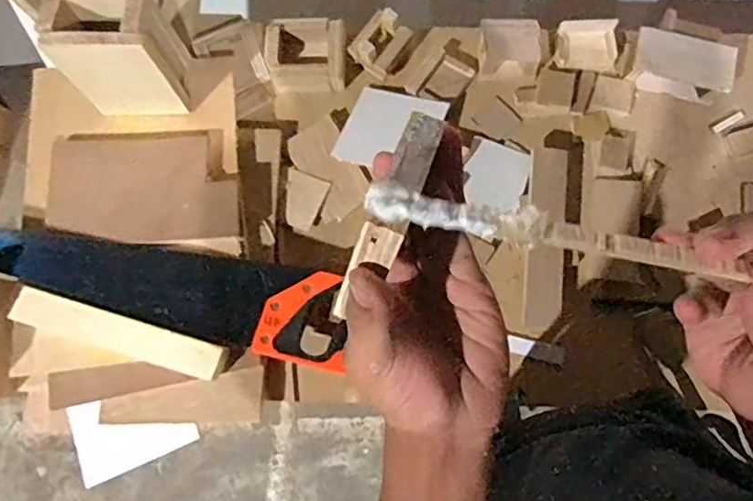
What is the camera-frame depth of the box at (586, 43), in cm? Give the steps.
Edge pixels: (555, 46), (618, 46)
Actual size across the line of sight ≈ 9.2 cm
Size in the image = 618 − 555 = 63 px
Focal length ≈ 590 px
Depth = focal length × actual size / size in the image = 590 × 9.2 / 63 = 86.2 cm
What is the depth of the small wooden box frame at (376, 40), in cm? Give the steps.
Edge pixels: (397, 13), (354, 62)
Actual size across the line of sight ≈ 9.1 cm
Size in the image = √((397 − 354)² + (62 − 13)²) = 65 px
Depth = focal length × actual size / size in the image = 590 × 9.1 / 65 = 82.6 cm
